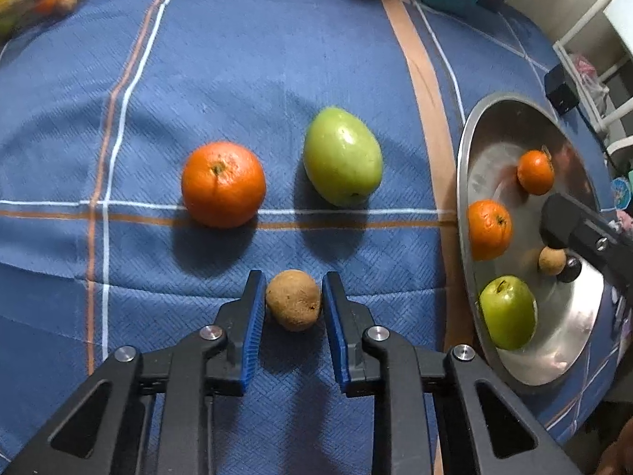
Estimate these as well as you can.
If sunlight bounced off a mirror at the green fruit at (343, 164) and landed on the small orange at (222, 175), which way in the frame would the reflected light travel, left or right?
left
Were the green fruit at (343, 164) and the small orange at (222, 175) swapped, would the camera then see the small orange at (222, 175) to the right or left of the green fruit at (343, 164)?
right
